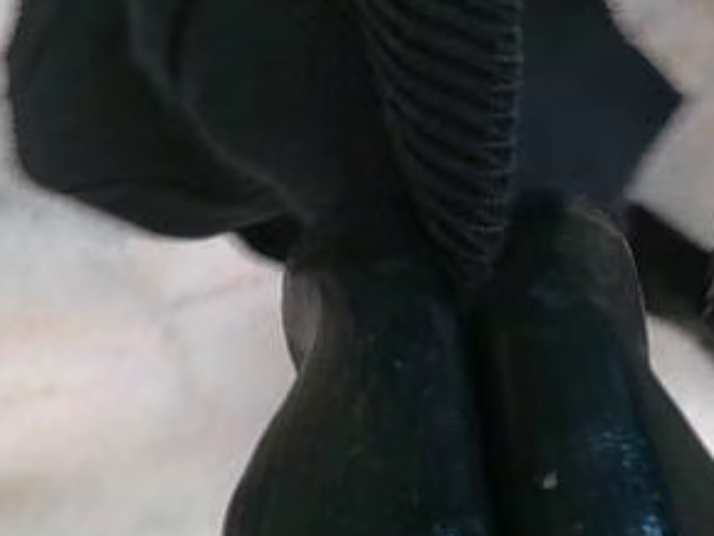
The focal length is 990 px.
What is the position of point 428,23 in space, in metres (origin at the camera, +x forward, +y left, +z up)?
(0.068, -0.005, 0.017)

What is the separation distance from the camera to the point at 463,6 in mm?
68

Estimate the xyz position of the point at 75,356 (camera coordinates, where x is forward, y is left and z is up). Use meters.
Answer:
(0.715, 0.202, -0.064)

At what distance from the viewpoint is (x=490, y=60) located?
69 millimetres

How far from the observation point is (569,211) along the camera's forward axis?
3.09 inches

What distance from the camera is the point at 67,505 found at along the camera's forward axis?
70.0cm

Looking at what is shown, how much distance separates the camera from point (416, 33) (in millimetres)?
69

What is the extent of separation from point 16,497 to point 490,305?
0.692m

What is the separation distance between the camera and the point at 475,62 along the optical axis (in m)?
0.069

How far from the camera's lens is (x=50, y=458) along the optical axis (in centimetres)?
70.4

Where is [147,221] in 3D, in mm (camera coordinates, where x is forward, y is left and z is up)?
(172, 36, 8)

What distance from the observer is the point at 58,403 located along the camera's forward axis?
709 mm

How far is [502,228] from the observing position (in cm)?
7.7
